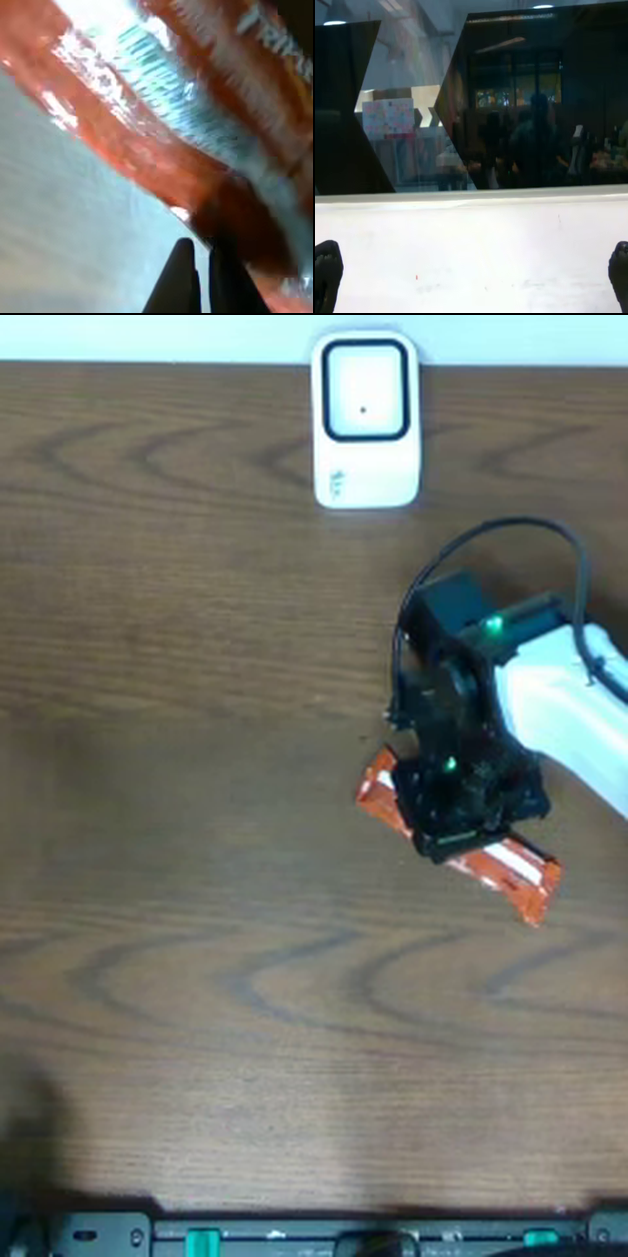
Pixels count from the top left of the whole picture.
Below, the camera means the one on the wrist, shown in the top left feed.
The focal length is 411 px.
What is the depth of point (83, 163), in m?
0.108
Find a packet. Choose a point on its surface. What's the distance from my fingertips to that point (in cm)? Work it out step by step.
Where the fingertips would meet: at (192, 269), depth: about 9.5 cm
Packet: at (171, 83), depth: about 7.1 cm
Ahead = object depth - fingertip depth = 7.1 - 9.5 = -2.4 cm
Right of the fingertips: about -0.4 cm
Down from the fingertips: about -4.1 cm
Distance = sqrt(ahead^2 + right^2 + down^2) = sqrt((-2.4)^2 + (-0.4)^2 + (-4.1)^2) = 4.8 cm
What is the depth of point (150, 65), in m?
0.070
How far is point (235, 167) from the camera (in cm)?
7.9
